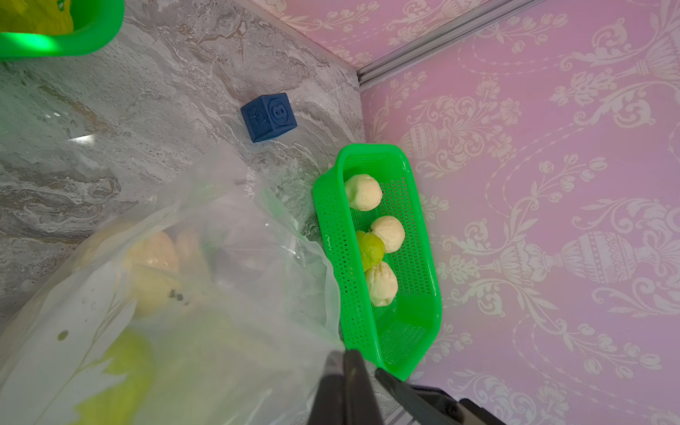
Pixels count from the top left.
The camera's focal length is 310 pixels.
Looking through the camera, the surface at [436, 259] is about 707 mm away.
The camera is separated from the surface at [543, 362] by 583 mm.
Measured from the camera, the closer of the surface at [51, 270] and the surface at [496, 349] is the surface at [51, 270].
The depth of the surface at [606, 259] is 523 mm.
